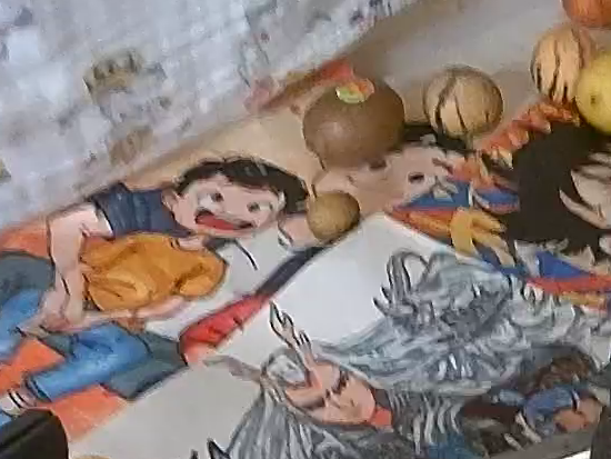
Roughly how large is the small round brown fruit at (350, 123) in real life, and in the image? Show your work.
Real span ~ 6.1 cm
Edges: (307, 143), (401, 102)
Span in the image = sqrt((401 - 307)**2 + (143 - 102)**2) = 103 px
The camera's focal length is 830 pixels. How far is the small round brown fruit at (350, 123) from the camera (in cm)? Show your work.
Distance = focal length * real span / span in the image = 830 * 6.1 / 103 = 49.2 cm
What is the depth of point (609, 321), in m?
0.363
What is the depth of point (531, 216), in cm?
44.3
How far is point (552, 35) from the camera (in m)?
0.548
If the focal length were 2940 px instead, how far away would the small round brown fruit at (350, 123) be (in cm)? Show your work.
Distance = focal length * real span / span in the image = 2940 * 6.1 / 103 = 174.1 cm
